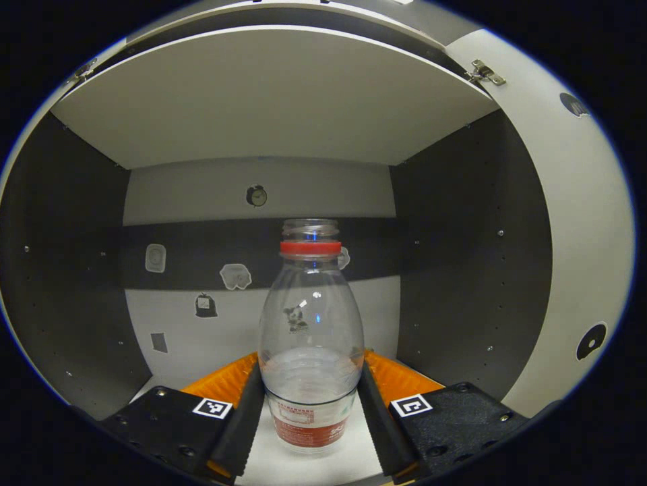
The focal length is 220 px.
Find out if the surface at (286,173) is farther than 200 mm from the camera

yes

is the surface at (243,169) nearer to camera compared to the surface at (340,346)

no

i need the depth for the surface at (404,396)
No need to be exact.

about 73 mm

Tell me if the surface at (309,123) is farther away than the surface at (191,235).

no

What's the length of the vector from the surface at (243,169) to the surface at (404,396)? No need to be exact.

about 364 mm

